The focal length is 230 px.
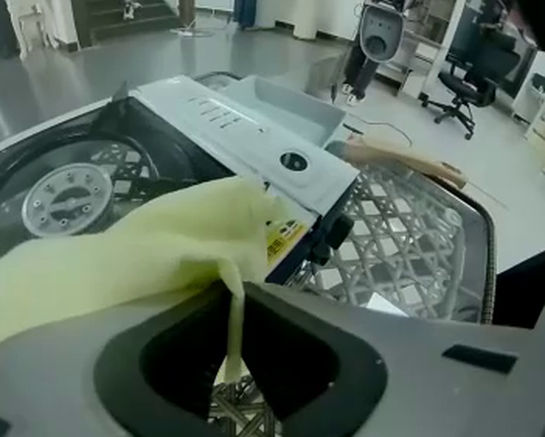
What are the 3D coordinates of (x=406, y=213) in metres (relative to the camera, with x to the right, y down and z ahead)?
(0.184, -0.001, 0.314)

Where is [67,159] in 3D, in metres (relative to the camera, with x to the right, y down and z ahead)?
(-0.164, -0.041, 0.140)

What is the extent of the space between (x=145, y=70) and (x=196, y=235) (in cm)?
193.4

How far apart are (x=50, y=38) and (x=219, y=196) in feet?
10.32

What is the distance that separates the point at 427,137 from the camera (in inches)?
74.21

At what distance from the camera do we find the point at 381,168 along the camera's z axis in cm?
35.4

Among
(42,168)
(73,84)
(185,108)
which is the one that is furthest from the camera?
(73,84)

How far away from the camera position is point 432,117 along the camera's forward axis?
7.044ft

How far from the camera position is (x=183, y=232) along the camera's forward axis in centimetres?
10.6

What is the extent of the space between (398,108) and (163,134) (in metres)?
2.57

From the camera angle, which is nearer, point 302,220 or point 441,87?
point 302,220

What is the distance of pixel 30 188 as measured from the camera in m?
0.12

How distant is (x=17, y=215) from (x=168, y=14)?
11.027 feet

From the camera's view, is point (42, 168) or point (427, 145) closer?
point (42, 168)

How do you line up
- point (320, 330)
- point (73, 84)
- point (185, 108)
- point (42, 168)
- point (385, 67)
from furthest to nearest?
point (385, 67) → point (73, 84) → point (185, 108) → point (42, 168) → point (320, 330)

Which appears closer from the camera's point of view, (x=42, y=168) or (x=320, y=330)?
(x=320, y=330)

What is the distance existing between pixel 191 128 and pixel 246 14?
10.469 ft

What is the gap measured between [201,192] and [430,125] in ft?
8.71

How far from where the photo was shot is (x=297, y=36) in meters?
2.44

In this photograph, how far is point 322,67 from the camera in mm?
1952

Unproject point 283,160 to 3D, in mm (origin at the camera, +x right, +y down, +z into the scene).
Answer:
(10, -46, 187)

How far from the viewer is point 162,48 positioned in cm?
164.6

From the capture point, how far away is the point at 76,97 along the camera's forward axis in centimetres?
108.0
